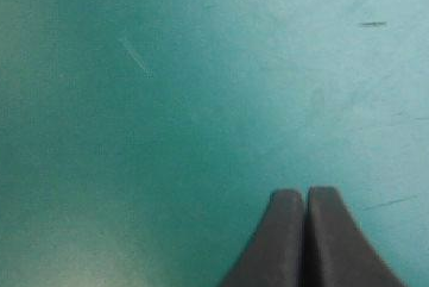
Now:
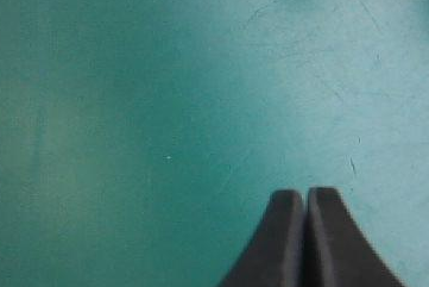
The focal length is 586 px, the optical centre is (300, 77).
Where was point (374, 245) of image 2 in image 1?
[281, 70]
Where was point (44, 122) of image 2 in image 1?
out of view
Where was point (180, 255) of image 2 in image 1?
out of view
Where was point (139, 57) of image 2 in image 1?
out of view
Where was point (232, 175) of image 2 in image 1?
out of view
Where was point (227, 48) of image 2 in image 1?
out of view
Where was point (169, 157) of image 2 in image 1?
out of view
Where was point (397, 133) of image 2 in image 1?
out of view
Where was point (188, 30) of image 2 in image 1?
out of view
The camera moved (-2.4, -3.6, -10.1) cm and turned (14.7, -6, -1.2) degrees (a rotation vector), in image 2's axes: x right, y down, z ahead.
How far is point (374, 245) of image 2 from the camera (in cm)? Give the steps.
Same point in image 1: (281, 70)
Lens distortion: small
Corrected for the turn = (281, 70) rotated by (-14.7, 6, 1.2) degrees = (342, 224)
Disparity in x = 342 − 374 = -32 px
Pixels from centre = 342 − 300 = 42 px
Depth = (focal length × move right − pixels from centre × move ahead) / disparity = (586 × (-2.4) − 42 × (-10.1)) / (-32) = (-1406.4 − (-424.2)) / (-32) = -982.2 / (-32) = 30.7 cm
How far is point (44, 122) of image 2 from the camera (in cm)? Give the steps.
Same point in image 1: out of view, so can't triangulate
Depth by eye ≈ 37.0 cm
